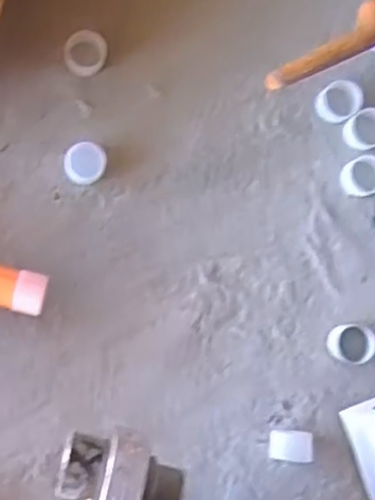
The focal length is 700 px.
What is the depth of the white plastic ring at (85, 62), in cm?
50.1
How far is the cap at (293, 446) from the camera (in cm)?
48.7
